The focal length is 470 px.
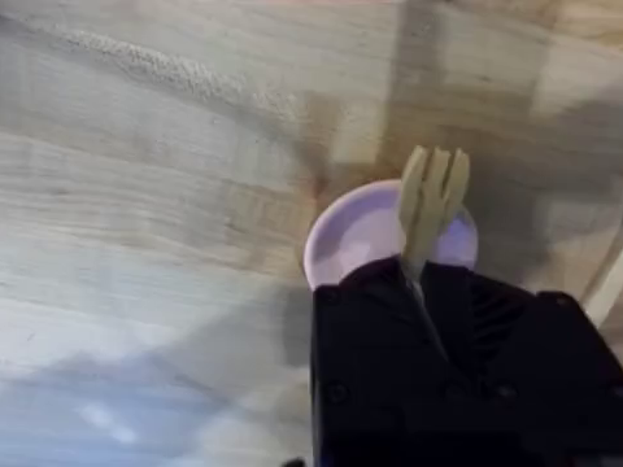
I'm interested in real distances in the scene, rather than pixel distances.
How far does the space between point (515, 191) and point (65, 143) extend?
0.196 m

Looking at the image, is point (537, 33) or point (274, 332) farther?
point (274, 332)

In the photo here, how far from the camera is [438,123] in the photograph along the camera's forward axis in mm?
198

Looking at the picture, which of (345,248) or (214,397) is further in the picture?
(214,397)

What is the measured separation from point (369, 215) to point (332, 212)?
1.9 centimetres

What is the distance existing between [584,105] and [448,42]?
66 millimetres

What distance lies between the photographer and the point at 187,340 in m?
0.254

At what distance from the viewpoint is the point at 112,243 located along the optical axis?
22.0cm

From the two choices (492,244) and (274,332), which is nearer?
(492,244)

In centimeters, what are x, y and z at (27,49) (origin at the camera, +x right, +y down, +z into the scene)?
(-10.6, -6.8, 17.5)

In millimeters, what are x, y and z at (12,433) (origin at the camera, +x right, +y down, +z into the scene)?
(-185, 124, 288)

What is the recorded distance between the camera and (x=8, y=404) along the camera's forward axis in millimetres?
274

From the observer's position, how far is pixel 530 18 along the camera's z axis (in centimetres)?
17.8

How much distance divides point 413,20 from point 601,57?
0.077 meters

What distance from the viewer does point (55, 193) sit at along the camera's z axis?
20.6 cm

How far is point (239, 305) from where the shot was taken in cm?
24.3

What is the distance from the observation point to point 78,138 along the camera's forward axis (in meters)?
0.193

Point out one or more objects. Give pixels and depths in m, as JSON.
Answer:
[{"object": "fork", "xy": [431, 193], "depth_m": 0.197}, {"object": "pink plate", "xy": [353, 234], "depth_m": 0.218}]
